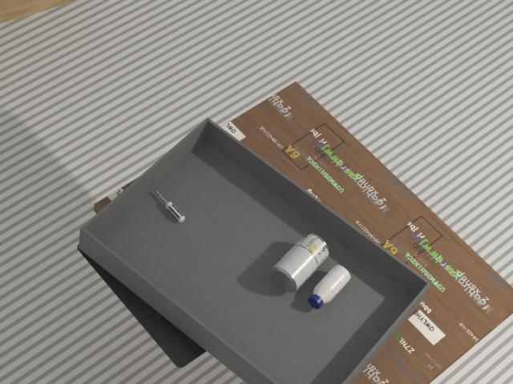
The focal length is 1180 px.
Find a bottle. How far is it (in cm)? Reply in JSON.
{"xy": [329, 286], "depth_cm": 240.5}
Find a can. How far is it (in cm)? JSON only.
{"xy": [300, 262], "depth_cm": 239.9}
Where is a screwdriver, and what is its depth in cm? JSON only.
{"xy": [172, 210], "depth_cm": 248.0}
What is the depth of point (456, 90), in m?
3.688
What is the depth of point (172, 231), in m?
2.469
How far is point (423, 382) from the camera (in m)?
2.367
